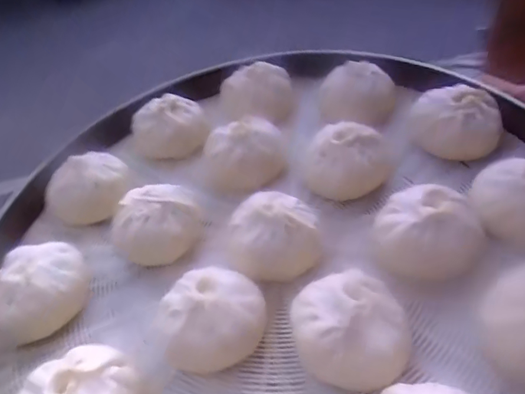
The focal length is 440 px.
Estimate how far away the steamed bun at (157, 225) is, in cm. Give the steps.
Edge pixels: (111, 224), (203, 224)
Physical size ≈ 7.7 cm
Size in pixels = 203 - 111 = 92 px
Depth = focal length × physical size / size in pixels = 440 × 7.7 / 92 = 36.8 cm
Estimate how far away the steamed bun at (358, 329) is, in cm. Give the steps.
Edge pixels: (351, 268), (352, 390)
Physical size ≈ 7.7 cm
Size in pixels = √((352 - 351)² + (390 - 268)²) = 122 px
Depth = focal length × physical size / size in pixels = 440 × 7.7 / 122 = 27.8 cm
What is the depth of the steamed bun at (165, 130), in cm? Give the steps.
Edge pixels: (131, 126), (209, 126)
Physical size ≈ 8.1 cm
Size in pixels = 209 - 131 = 78 px
Depth = focal length × physical size / size in pixels = 440 × 8.1 / 78 = 45.7 cm
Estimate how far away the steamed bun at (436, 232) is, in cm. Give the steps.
Edge pixels: (372, 232), (485, 232)
Physical size ≈ 8.2 cm
Size in pixels = 485 - 372 = 113 px
Depth = focal length × physical size / size in pixels = 440 × 8.2 / 113 = 31.9 cm
